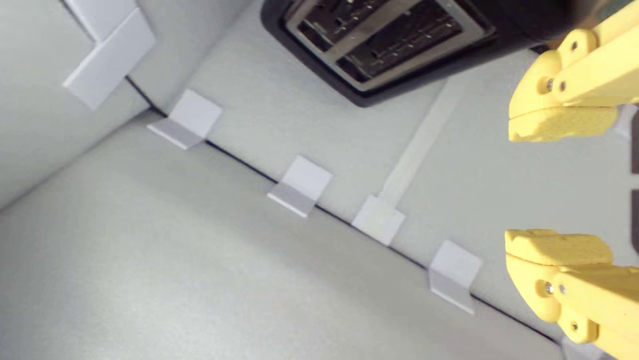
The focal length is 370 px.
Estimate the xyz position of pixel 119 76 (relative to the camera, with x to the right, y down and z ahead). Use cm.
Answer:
(-25.4, -15.0, 49.8)

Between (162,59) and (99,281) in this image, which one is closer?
(99,281)

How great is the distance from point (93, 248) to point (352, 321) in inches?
13.81

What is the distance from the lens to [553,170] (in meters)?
0.691

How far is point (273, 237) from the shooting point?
565 mm

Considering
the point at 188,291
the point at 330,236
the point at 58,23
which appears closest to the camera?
the point at 58,23

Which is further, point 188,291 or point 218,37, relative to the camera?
point 218,37

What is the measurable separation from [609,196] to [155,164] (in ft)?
2.664

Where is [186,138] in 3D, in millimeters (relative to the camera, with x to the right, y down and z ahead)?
(-210, -85, 633)

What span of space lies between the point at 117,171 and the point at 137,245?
0.127m

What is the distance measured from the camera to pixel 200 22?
59.6cm

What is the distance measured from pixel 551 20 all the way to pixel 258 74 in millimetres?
466

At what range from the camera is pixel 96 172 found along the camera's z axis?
0.527 meters

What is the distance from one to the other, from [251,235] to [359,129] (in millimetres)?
288

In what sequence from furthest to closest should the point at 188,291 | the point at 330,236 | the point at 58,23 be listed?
the point at 330,236, the point at 188,291, the point at 58,23

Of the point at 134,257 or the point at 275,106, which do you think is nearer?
the point at 134,257

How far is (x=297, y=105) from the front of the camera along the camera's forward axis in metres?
0.676

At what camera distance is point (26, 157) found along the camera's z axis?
1.446 ft

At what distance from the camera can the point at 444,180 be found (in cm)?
67.9

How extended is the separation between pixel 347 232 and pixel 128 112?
1.311ft

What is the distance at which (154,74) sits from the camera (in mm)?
568

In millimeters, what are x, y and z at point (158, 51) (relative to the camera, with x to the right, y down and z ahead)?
(-220, -200, 544)

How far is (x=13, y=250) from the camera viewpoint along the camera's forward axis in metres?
0.442
